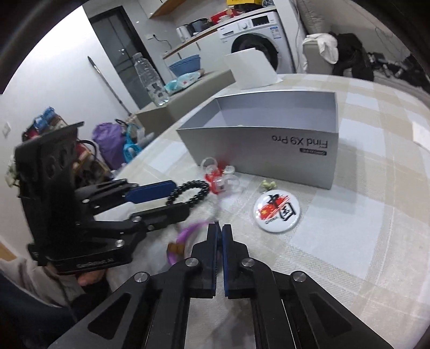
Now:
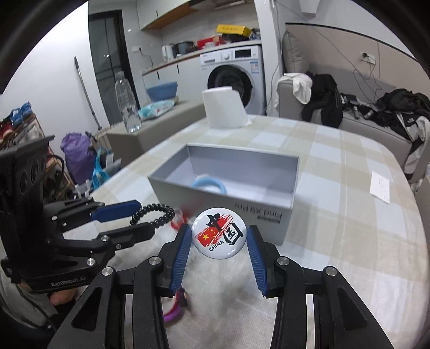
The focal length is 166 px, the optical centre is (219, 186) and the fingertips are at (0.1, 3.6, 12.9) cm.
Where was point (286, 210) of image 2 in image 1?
[331, 134]
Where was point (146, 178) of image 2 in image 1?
[178, 140]
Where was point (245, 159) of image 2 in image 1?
[278, 101]
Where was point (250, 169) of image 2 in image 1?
[286, 112]
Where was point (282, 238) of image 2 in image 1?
[331, 179]
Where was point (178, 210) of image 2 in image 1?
[212, 161]
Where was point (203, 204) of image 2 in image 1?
[238, 147]
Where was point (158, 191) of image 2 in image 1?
[191, 145]
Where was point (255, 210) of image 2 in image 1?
[296, 141]
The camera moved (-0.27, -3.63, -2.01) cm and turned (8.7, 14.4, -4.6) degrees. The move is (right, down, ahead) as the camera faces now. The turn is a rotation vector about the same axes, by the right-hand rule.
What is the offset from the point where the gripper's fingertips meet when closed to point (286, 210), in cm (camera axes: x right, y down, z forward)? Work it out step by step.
In image 1: (331, 134)
Lens distortion: too large to triangulate
Estimated depth ≈ 13.8 cm
Right of the camera ≈ 5.9 cm
Down from the camera ≈ 2.1 cm
From the fingertips = (right, down, depth) - fingertips = (5.9, 2.1, 13.8) - (0.1, 3.6, 12.9) = (5.8, -1.5, 0.9) cm
Between the fingers? no
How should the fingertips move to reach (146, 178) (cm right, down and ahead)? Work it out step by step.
In image 1: (178, 140)
Lens distortion: small
Without the rotation = (178, 140) rotated by (-8.7, -14.4, 4.6) degrees = (135, 158)
Parallax in y = 158 - 178 = -20 px
Pixels from centre = 158 - 186 = -28 px
Depth = (focal length * move down - pixels from centre * move ahead) / parallax = (166 * (-3.63) - (-28) * (-2.01)) / (-20) = (-602.58 - 56.28) / (-20) = -658.86 / (-20) = 32.9 cm
Right of the camera ≈ -15.7 cm
Down from the camera ≈ -1.6 cm
From the fingertips = (right, down, depth) - fingertips = (-15.7, -1.6, 32.9) - (0.1, 3.6, 12.9) = (-15.8, -5.2, 20.0) cm
Between the fingers? no
